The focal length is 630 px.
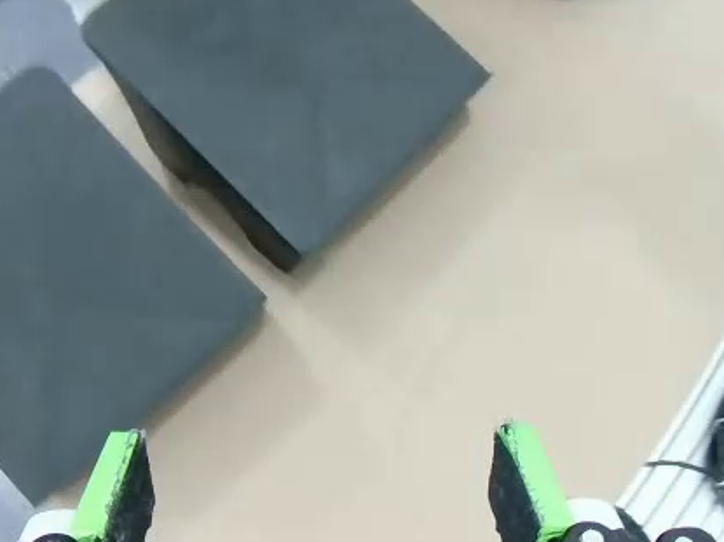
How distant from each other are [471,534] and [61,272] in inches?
13.32

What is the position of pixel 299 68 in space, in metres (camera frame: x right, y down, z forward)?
(-0.045, -0.149, 0.448)

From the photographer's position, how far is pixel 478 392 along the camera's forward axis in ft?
1.497

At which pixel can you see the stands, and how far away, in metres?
(49,281), 0.382 metres

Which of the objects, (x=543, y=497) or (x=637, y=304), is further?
(x=637, y=304)

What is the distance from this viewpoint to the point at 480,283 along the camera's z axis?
0.485m

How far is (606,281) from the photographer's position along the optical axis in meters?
0.488

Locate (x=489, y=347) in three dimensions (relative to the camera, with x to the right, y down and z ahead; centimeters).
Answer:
(9.7, 5.8, 46.8)

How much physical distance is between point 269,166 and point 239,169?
2.1cm

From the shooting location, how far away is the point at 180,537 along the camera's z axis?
1.355 ft

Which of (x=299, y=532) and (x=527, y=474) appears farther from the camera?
(x=299, y=532)

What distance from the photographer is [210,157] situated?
42.1 cm

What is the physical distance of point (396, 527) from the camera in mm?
422

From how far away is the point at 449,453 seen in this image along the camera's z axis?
44.1 centimetres

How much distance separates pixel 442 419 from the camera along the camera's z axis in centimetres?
44.9

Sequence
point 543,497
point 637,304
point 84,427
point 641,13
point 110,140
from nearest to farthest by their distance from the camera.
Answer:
point 543,497, point 84,427, point 110,140, point 637,304, point 641,13

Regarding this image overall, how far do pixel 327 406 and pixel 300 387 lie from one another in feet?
0.078

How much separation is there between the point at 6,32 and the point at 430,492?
192.5 centimetres
